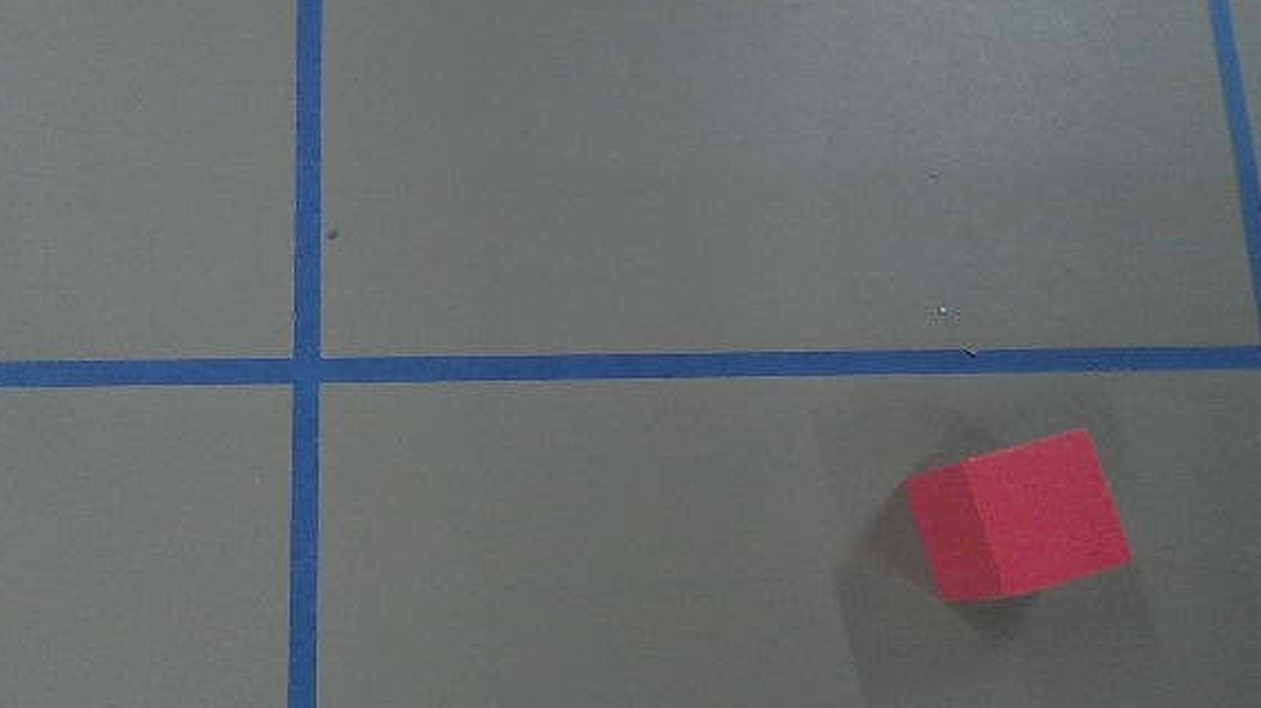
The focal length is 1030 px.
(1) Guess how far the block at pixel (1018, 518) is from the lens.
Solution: 35.8 centimeters
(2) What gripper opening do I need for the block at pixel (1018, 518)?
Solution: 6.8 centimeters
